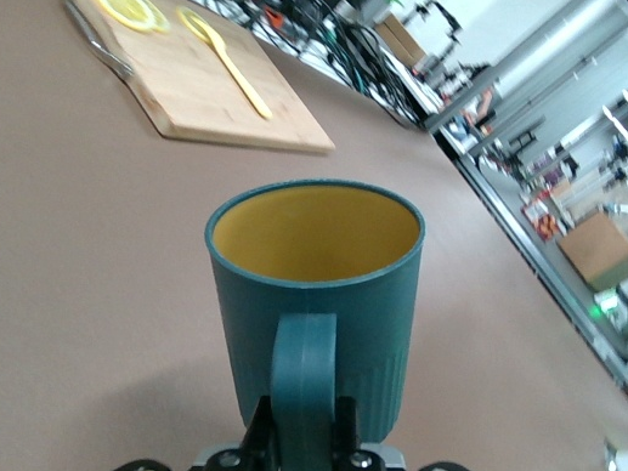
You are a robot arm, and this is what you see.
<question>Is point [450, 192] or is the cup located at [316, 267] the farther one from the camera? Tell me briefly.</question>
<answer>Point [450, 192].</answer>
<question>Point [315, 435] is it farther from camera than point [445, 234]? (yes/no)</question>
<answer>No</answer>
